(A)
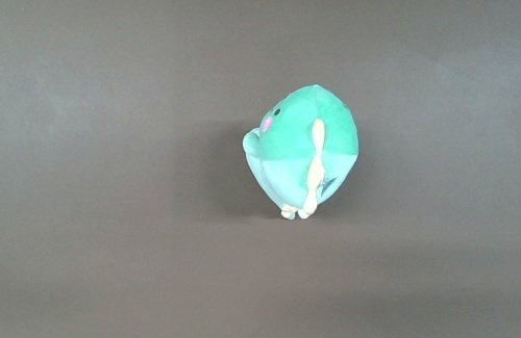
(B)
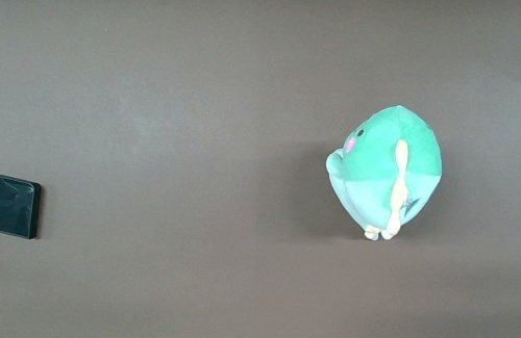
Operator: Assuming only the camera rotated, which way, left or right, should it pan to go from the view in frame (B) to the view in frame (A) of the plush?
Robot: right
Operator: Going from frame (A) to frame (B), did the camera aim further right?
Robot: no
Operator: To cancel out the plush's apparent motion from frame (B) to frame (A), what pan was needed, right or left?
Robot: left
